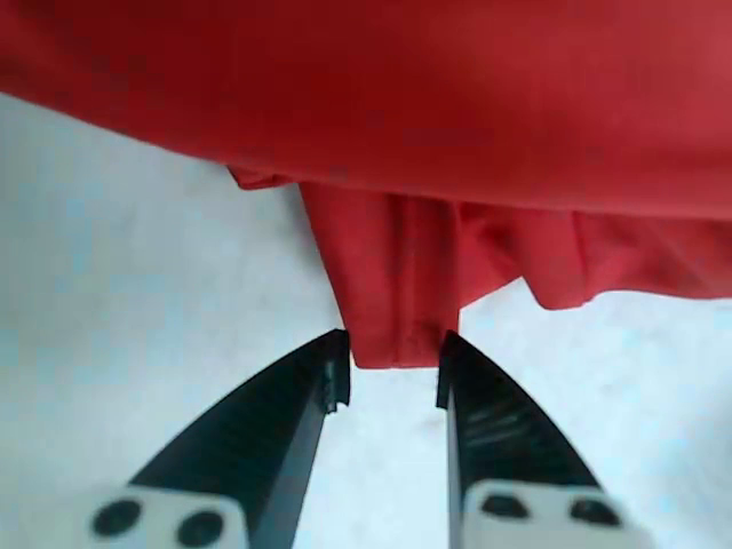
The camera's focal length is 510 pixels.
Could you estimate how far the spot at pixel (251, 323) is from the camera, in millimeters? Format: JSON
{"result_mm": 140}

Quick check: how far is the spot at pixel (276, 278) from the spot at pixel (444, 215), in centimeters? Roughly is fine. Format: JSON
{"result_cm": 5}

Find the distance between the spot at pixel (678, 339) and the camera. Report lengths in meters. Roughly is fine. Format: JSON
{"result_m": 0.14}

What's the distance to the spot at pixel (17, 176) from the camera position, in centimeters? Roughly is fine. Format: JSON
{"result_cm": 13}

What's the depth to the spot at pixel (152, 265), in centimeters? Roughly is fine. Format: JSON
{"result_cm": 13}

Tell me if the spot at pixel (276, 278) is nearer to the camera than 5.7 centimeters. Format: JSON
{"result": false}

